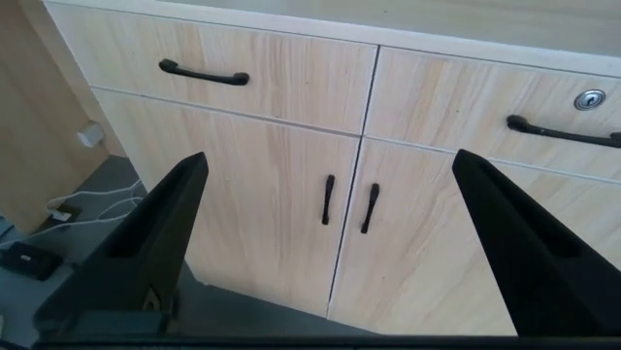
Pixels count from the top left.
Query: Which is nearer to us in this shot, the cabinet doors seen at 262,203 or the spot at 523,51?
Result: spot at 523,51
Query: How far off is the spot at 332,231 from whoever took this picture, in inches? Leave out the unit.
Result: 24.6
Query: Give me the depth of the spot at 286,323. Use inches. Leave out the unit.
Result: 40.8
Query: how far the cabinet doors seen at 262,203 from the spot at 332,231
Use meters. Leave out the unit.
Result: 0.146
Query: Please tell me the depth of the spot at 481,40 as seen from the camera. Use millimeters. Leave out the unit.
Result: 316
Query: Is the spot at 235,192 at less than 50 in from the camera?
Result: Yes
